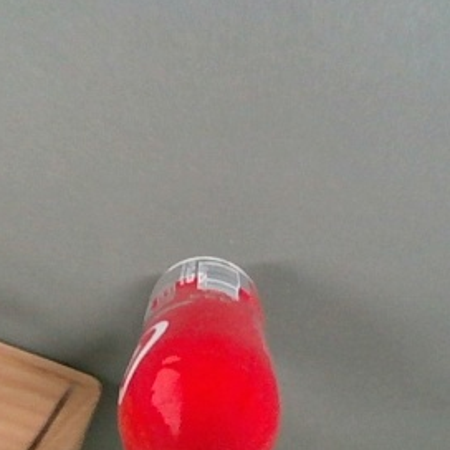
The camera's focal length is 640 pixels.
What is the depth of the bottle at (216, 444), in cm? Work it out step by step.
Actual size ≈ 4.4 cm
Edge pixels: (123, 444), (273, 444)
Apparent size = 273 - 123 = 150 px
Depth = focal length · actual size / apparent size = 640 · 4.4 / 150 = 18.8 cm
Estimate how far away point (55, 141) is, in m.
0.33
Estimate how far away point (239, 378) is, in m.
0.19
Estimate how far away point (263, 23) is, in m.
0.31
